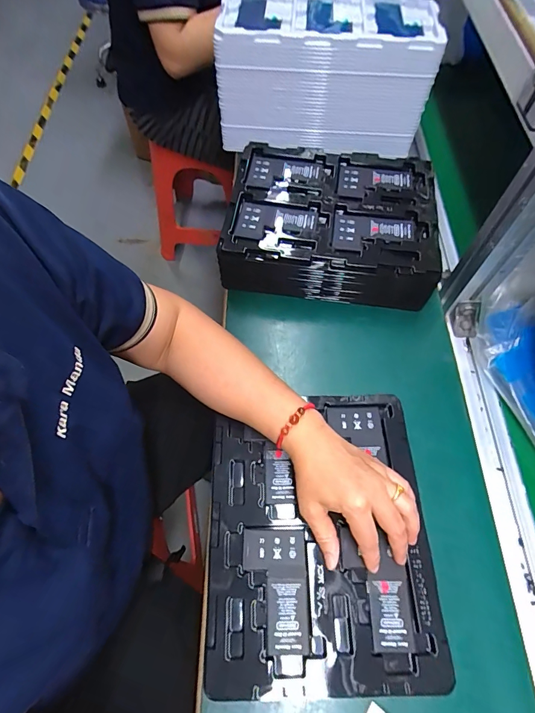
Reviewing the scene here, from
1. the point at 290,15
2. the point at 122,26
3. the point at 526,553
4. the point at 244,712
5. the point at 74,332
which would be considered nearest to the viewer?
the point at 74,332

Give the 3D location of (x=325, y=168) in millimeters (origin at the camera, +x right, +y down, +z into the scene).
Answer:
(85, -275, 558)

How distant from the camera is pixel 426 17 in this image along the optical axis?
22.29 inches

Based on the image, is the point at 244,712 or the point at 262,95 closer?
the point at 244,712

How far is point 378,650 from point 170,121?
118.0cm

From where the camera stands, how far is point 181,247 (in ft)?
4.574

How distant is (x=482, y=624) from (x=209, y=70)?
1036mm

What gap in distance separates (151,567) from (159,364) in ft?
0.878

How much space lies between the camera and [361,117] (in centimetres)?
61.2

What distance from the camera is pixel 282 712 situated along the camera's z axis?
1.084 ft

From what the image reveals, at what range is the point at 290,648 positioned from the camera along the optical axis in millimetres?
346

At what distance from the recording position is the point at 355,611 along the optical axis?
1.185 ft

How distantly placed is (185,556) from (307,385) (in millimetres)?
602

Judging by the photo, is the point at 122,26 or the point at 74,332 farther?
the point at 122,26

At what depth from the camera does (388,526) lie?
1.170 feet

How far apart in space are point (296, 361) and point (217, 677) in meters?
0.327

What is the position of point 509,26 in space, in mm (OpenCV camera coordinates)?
(279, -381, 440)

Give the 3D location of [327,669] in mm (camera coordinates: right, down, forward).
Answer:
(53, 278, 339)

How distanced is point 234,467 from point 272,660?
6.87 inches

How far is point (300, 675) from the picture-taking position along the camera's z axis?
1.099 ft

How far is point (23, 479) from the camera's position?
21.9 cm

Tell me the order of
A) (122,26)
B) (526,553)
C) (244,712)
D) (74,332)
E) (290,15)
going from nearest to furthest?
(74,332) < (244,712) < (526,553) < (290,15) < (122,26)

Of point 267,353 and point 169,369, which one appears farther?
point 267,353
